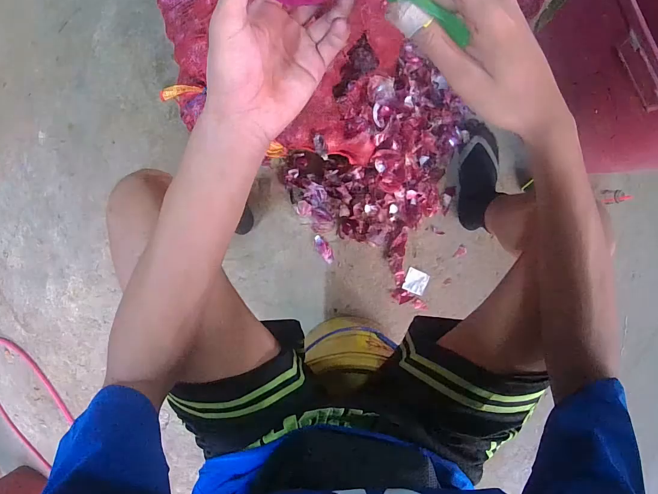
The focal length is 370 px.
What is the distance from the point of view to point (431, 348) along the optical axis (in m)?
0.457

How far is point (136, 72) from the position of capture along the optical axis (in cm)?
80.2

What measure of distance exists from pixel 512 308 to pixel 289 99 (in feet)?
0.963

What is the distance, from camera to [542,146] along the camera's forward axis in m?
0.225

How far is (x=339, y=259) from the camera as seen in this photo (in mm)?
830

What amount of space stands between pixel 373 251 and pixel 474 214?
9.45 inches

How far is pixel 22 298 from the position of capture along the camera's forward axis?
0.878 m

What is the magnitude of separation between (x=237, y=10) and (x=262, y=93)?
0.206 feet

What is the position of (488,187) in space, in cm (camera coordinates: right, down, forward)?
(34.7, -11.7, 74.1)

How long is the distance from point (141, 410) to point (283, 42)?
32.7 centimetres

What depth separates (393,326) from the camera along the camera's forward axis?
84.2 centimetres

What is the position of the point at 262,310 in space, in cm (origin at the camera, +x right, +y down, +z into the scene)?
(-15.3, 15.0, 86.2)

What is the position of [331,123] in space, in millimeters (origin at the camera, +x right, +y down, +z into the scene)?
(9, -236, 688)

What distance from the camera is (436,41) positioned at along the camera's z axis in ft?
0.660

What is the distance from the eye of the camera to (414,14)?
0.647 ft

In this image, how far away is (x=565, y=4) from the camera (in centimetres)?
43.1
